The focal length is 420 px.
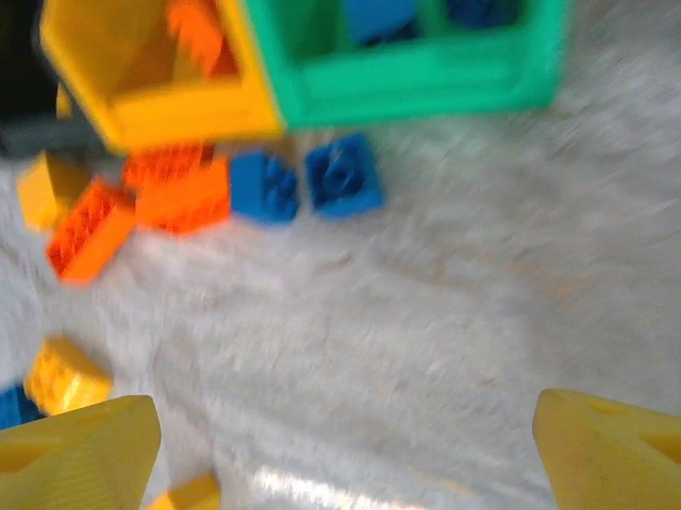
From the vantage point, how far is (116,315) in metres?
0.27

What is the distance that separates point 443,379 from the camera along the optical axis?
0.606 ft

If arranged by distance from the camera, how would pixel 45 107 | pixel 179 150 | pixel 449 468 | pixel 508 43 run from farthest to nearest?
pixel 45 107 > pixel 179 150 > pixel 449 468 > pixel 508 43

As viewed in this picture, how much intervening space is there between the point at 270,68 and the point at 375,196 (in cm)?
7.3

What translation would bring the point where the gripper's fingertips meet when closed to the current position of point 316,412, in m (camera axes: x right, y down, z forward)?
(-0.014, 0.043, 0.112)

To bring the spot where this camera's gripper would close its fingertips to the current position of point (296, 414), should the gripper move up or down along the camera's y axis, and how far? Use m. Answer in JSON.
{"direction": "down", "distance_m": 0.045}

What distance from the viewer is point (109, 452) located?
0.249ft

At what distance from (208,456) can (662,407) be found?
0.696 ft

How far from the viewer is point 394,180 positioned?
0.21m

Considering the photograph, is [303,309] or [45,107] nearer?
[303,309]

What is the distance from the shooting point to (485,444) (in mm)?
174

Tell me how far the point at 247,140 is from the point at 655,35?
0.675ft

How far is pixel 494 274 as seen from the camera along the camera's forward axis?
0.18 metres

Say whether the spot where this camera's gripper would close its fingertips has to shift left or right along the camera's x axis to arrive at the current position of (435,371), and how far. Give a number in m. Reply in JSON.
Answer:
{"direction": "right", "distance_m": 0.041}

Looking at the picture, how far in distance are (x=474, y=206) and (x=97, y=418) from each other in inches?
6.52

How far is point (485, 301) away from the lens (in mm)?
183

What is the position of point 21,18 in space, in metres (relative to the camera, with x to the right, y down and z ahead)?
(-0.236, -0.175, 0.304)

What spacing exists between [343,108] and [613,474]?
0.535 feet

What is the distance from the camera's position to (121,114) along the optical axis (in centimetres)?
23.3

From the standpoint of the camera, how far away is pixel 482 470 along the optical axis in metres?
0.17

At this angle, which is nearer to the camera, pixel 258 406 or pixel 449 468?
pixel 449 468

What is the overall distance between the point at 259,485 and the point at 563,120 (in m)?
0.23

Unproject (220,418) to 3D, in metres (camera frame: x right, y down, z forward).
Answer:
(-0.066, 0.089, 0.226)

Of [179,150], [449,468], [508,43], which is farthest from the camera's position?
[179,150]

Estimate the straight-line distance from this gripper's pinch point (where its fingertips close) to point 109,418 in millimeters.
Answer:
48

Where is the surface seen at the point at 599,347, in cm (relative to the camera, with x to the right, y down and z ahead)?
(10.2, 3.7, 16.4)

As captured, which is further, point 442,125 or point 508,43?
point 442,125
